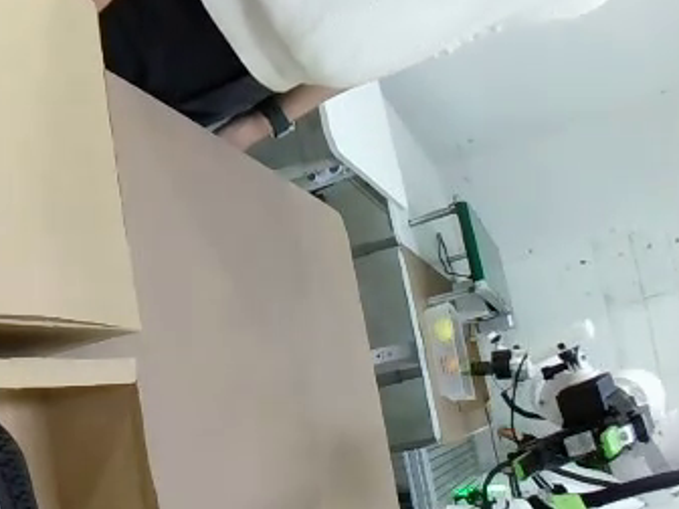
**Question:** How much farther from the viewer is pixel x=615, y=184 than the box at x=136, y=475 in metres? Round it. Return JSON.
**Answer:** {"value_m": 3.0}

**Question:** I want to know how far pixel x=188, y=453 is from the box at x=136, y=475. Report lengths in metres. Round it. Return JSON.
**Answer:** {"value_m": 0.2}

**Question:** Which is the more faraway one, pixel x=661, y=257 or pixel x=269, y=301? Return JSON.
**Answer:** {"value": "pixel x=661, y=257"}

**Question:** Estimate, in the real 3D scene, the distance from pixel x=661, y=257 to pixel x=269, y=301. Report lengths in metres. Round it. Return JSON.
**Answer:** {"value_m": 3.0}

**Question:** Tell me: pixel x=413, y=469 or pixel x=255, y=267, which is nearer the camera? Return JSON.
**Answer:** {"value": "pixel x=255, y=267"}

